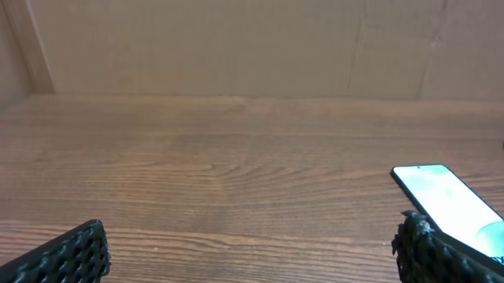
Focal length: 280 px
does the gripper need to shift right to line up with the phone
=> Yes.
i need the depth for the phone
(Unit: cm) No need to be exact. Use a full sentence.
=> From the viewpoint of this photo, the phone is 33 centimetres away.
